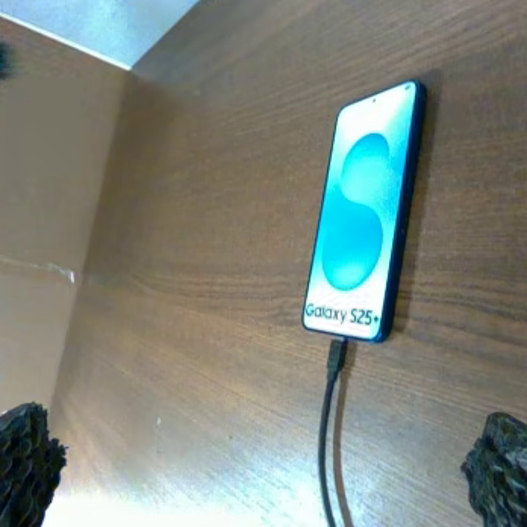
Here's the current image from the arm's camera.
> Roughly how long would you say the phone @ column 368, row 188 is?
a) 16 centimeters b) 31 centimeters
a
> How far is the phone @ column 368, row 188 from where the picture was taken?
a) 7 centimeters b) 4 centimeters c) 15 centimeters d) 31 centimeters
d
